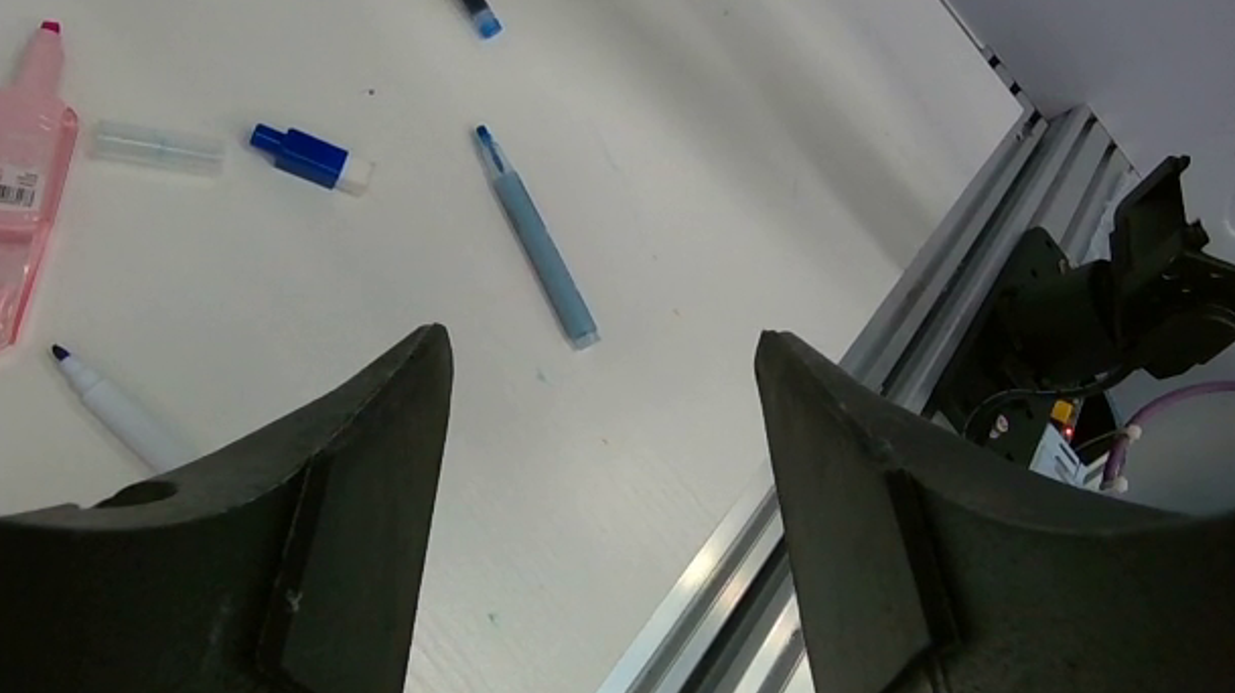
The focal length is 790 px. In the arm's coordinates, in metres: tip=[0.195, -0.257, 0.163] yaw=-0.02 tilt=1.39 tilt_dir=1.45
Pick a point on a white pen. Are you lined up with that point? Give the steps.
White pen: at (140, 432)
Where the gripper would land, going straight down: (386, 494)
Offset right in the picture ≈ -0.077 m
Offset up in the picture ≈ 0.008 m
Picture right, in the arm's axes = (cos(yaw), sin(yaw)) = (cos(-0.02), sin(-0.02)) = (1.000, -0.020)
Picture up, in the arm's axes = (-sin(yaw), cos(yaw)) = (0.020, 1.000)
Move = offset right * picture right + offset up * picture up = -0.077 * (1.000, -0.020) + 0.008 * (0.020, 1.000) = (-0.077, 0.010) m
Goal = tip + move = (0.195, -0.257) + (-0.077, 0.010) = (0.118, -0.247) m
Length of the move = sqrt((-0.077)^2 + 0.010^2) = 0.078 m
Lined up (within 0.02 m)? 0.078 >= 0.02, so no
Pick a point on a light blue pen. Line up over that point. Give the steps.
Light blue pen: at (554, 276)
Where the gripper would land, going straight down: (386, 494)
Offset right in the picture ≈ 0.054 m
Offset up in the picture ≈ 0.093 m
Picture right, in the arm's axes = (cos(yaw), sin(yaw)) = (cos(-0.02), sin(-0.02)) = (1.000, -0.020)
Picture up, in the arm's axes = (-sin(yaw), cos(yaw)) = (0.020, 1.000)
Move = offset right * picture right + offset up * picture up = 0.054 * (1.000, -0.020) + 0.093 * (0.020, 1.000) = (0.056, 0.092) m
Goal = tip + move = (0.195, -0.257) + (0.056, 0.092) = (0.251, -0.165) m
Length of the move = sqrt(0.056^2 + 0.092^2) = 0.108 m
Lined up to begin with (within 0.02 m)? 0.108 >= 0.02, so no
